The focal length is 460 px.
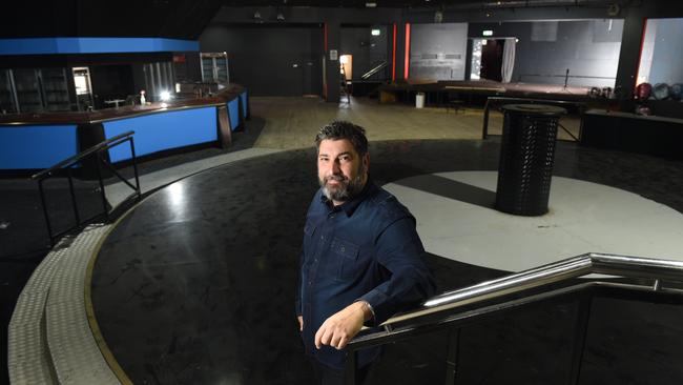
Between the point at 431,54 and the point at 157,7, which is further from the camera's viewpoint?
the point at 431,54

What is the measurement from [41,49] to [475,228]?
8.45m

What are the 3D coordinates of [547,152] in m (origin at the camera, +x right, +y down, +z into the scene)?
(2.23, -0.44, 4.98)

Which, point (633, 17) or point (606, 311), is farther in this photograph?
point (633, 17)

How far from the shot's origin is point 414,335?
63.0 inches

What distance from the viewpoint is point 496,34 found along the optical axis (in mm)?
18828

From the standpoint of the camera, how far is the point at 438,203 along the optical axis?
5523mm

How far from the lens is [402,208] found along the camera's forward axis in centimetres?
173

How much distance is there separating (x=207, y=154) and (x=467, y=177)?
16.4 feet

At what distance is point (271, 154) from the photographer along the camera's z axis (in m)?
8.49

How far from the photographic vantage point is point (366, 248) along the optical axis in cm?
169

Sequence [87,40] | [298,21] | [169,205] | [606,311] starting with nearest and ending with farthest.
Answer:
[606,311] < [169,205] < [87,40] < [298,21]

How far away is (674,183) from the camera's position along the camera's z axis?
6.30 m

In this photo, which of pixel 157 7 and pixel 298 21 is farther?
pixel 298 21

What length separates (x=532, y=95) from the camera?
14.0 metres

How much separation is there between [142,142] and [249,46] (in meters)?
12.8

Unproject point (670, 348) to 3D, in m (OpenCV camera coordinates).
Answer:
(2.01, 0.95, 2.81)

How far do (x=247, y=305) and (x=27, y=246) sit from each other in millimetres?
2915

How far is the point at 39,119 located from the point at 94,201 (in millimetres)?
2138

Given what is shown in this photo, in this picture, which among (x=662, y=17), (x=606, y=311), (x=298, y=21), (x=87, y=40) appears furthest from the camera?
(x=298, y=21)

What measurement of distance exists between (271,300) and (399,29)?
1572cm

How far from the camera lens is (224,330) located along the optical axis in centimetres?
310

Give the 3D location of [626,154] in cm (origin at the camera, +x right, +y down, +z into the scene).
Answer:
(499, -67, 807)
